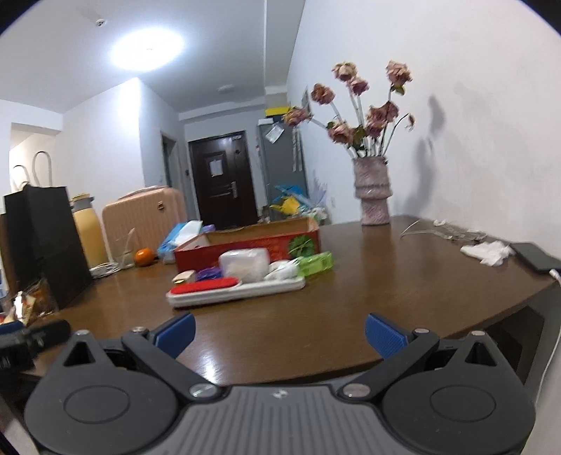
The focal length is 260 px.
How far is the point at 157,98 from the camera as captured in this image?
3.196 m

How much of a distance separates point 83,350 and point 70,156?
156.52 inches

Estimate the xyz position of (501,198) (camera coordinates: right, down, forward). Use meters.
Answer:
(0.549, -0.136, 0.466)

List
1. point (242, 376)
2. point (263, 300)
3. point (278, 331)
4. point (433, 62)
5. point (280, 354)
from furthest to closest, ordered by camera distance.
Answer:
point (433, 62), point (263, 300), point (278, 331), point (280, 354), point (242, 376)

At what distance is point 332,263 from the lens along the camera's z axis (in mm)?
506

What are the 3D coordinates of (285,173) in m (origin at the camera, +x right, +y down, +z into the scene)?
(0.050, -1.042, 3.323)

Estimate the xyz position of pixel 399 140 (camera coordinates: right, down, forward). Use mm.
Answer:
(485, -460, 922)

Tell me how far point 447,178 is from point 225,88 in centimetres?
416.5

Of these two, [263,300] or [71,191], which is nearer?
[263,300]

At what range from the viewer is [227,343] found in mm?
301

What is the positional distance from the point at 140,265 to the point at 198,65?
320.0cm

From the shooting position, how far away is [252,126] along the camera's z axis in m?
4.728

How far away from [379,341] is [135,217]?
896 millimetres

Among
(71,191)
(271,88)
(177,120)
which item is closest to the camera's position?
(71,191)

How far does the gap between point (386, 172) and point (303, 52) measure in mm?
2064

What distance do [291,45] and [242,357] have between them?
10.443ft

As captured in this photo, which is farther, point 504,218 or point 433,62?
point 433,62

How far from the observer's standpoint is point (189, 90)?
339.0 cm

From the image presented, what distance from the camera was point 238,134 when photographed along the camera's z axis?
4.764 m

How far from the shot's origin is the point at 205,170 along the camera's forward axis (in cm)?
488.0

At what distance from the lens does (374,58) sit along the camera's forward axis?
882 millimetres

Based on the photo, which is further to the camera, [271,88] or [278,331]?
[271,88]

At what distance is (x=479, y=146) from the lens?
0.497m
